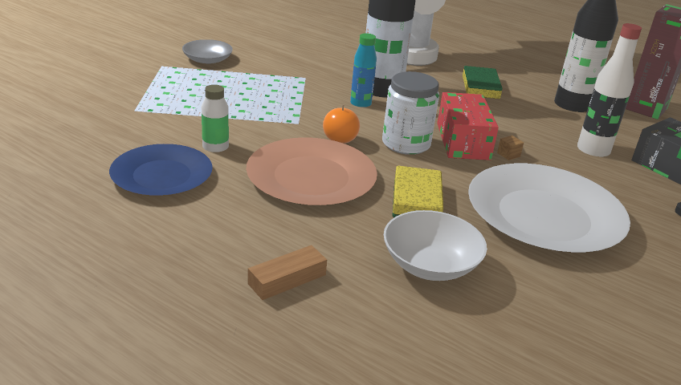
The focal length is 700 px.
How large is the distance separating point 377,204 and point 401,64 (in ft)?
1.343

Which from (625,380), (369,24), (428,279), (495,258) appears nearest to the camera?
(625,380)

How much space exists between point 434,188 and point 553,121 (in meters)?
0.426

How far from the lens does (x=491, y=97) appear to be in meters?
1.423

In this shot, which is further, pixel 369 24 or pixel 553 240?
pixel 369 24

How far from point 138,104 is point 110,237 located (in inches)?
16.10

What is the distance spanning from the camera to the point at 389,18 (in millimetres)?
1302

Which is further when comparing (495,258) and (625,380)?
(495,258)

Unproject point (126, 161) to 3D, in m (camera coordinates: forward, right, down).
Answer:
(1.084, -0.334, -0.048)

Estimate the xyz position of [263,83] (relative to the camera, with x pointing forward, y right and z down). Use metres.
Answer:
(1.397, -0.156, -0.219)

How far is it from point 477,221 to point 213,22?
3.062ft

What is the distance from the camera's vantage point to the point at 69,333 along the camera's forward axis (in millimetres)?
786

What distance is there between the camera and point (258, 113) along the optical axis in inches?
50.55

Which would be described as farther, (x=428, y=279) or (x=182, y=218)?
(x=182, y=218)

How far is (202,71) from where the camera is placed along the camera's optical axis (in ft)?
4.668

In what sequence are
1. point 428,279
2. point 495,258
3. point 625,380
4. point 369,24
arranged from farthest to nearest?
1. point 369,24
2. point 495,258
3. point 428,279
4. point 625,380

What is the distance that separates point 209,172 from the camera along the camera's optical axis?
107.2cm

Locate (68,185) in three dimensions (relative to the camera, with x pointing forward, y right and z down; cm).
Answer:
(103.6, -40.5, -1.0)

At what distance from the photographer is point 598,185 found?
111.3 centimetres

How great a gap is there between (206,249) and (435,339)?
0.328 meters

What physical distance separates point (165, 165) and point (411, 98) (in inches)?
16.15

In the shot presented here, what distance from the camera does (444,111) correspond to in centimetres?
124.6

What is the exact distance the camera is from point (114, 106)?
1.263 m
